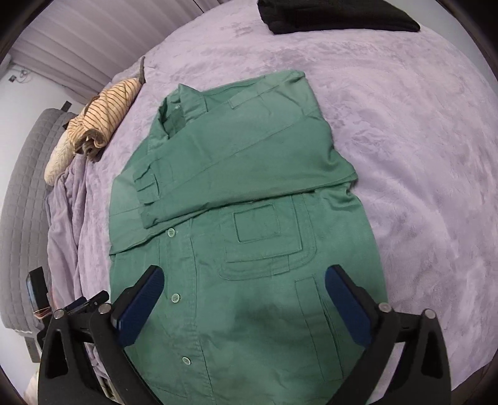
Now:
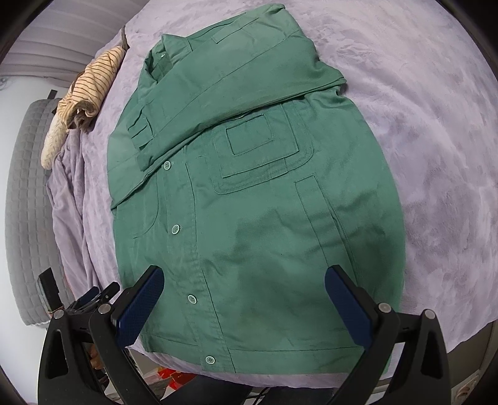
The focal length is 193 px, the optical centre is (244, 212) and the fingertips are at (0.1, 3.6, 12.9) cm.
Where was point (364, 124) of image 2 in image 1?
[367, 228]
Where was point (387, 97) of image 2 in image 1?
[393, 194]
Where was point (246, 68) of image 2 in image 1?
[260, 146]
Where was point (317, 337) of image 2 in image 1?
[301, 402]
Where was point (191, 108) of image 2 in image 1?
[200, 180]
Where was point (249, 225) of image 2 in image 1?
[247, 313]
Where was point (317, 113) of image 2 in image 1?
[325, 214]
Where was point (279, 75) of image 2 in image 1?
[292, 163]
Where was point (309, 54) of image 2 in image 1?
[325, 143]
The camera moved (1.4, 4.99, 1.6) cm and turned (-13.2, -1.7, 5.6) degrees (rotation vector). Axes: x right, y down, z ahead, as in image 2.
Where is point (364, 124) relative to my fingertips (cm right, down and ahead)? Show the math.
Same point in image 1: (367, 228)
Lens distortion: too large to triangulate
Estimated depth ≈ 14.0 cm
Right of the camera ≈ 11.3 cm
Down from the camera ≈ -8.3 cm
Offset = (right, down, depth) − fingertips = (11.3, -8.3, 14.0) − (0.1, 3.6, 12.9) = (11.2, -11.9, 1.1) cm
Between the fingers? no
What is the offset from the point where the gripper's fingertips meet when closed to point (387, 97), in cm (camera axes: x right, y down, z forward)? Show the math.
Same point in image 1: (393, 194)
Lens distortion: too large to triangulate
Estimated depth ≈ 13.4 cm
Right of the camera ≈ 15.2 cm
Down from the camera ≈ -12.3 cm
Offset = (right, down, depth) − fingertips = (15.2, -12.3, 13.4) − (0.1, 3.6, 12.9) = (15.1, -15.9, 0.5) cm
Between the fingers? no
